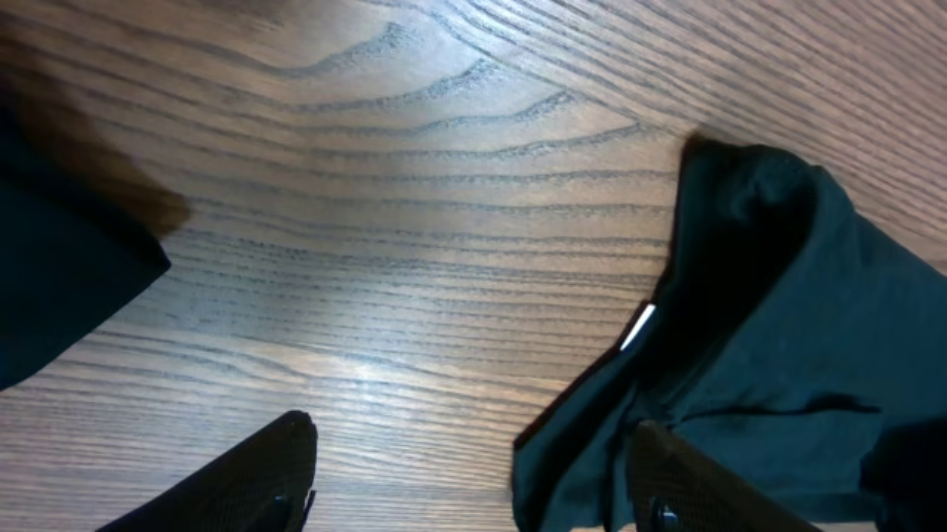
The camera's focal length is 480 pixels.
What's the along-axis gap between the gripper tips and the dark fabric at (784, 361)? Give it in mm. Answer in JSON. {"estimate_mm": 122}
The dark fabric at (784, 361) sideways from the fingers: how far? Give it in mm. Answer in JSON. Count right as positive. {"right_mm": 154}
